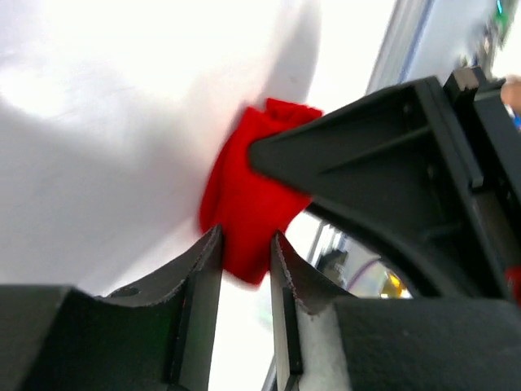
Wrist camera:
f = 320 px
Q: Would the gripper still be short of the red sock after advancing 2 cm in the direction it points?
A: no
